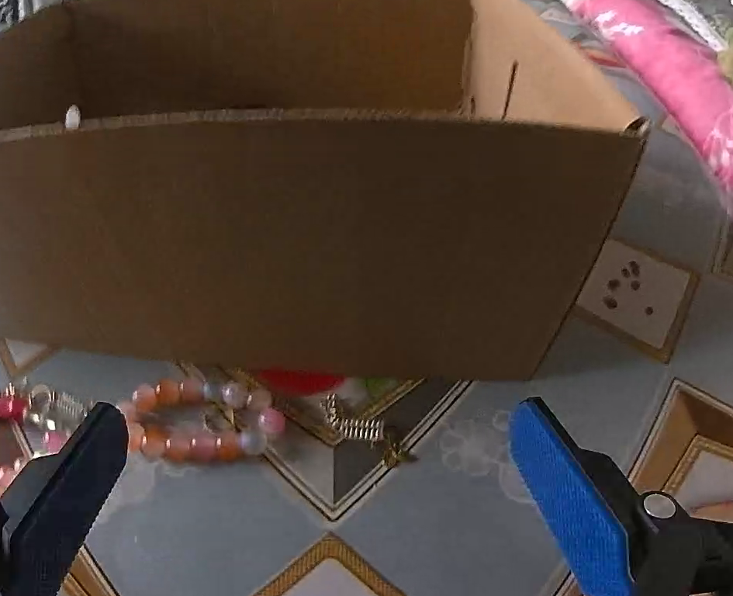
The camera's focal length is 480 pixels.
Distance from the spot at pixel column 101, row 9 to the spot at pixel column 450, row 438? Measure in centimeters. Reply in plain English. Answer: Best guess: 33.3 centimetres.
Distance from the spot at pixel column 432, row 52 to the spot at pixel column 665, row 452? Measure in centimeters. Reply in plain English. Answer: Best guess: 25.5 centimetres.
Distance from the spot at pixel column 482, row 64 to the spot at pixel column 640, row 273? Measure in centimeters. Reply in plain English. Answer: Best guess: 14.2 centimetres.
Where along the depth axis is the spot at pixel column 482, row 64, counting from the camera? Measure in centimeters. Reply in plain English. Answer: 24.2 centimetres.
Depth to the spot at pixel column 640, row 273, please. Measure in centimeters. Reply in plain English. Answer: Around 21.3 centimetres.
